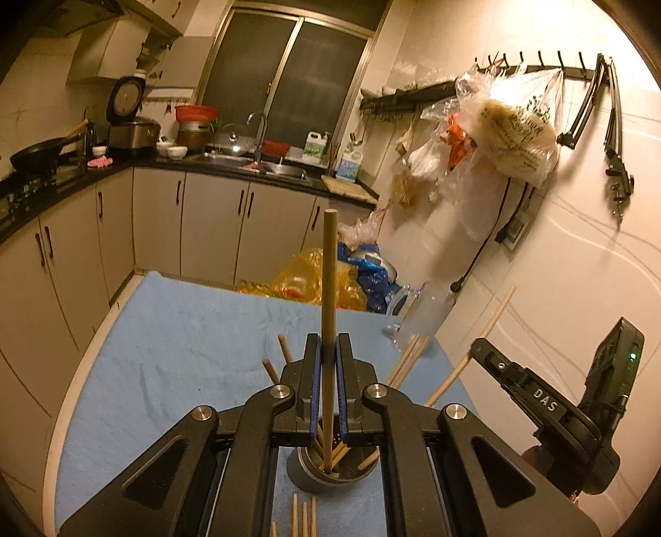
Input: How far into the scene is the holder located at x=331, y=475, counting from the camera in cm?
Output: 18.5 centimetres, roughly.
Input: Please report the distance between the lens and the point at x=314, y=463. I need it in cm.
Output: Roughly 19.1 centimetres.
Input: Quick one: depth of the point at x=239, y=280 in cm?
Output: Roughly 154.1 centimetres from the viewpoint.
Input: So is the point at x=412, y=391 further from the camera than 78 centimetres, would you say? Return a boolean.
Output: False
Input: Guess how far the point at x=258, y=99 is from the lens. I need it in cm.
Output: Maybe 145.9 centimetres.
